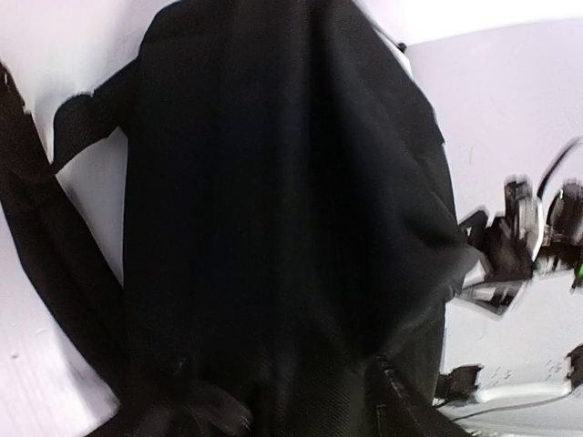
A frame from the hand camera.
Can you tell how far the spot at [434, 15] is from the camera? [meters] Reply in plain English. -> The depth of the spot at [434, 15] is 0.519 m.
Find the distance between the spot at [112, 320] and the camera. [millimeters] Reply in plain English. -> The estimated depth of the spot at [112, 320] from the camera is 159 mm.
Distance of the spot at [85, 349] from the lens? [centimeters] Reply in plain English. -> From the lens, the spot at [85, 349] is about 14.4 cm away.
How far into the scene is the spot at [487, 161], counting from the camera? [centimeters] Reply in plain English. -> Measured from the camera, the spot at [487, 161] is 60.7 cm away.
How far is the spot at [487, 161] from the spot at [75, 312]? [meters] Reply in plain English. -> The actual distance between the spot at [487, 161] and the spot at [75, 312] is close to 0.772 m.
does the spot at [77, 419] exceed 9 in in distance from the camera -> Nope
